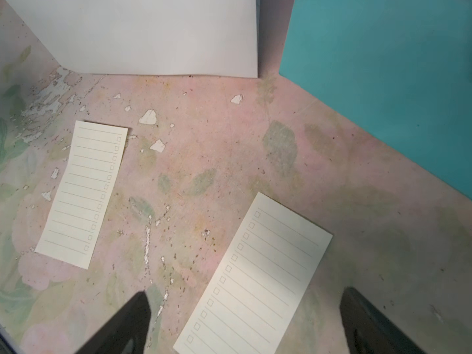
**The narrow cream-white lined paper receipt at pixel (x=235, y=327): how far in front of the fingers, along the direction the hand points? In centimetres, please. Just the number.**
4.7

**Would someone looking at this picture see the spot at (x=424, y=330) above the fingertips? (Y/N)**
N

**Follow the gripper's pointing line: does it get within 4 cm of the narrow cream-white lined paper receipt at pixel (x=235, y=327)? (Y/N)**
N

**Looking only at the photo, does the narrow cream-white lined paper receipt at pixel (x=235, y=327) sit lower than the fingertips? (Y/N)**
Y

